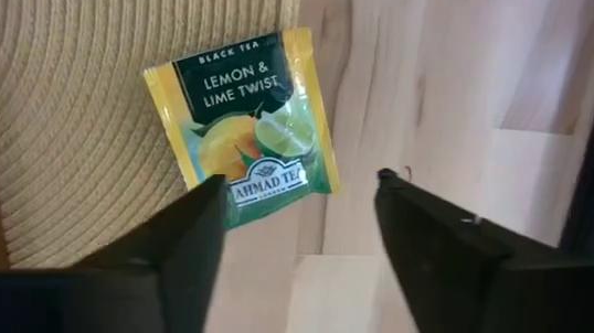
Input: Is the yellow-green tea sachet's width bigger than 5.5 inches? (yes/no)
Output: no
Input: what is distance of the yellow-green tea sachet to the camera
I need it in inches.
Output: 5.5 inches
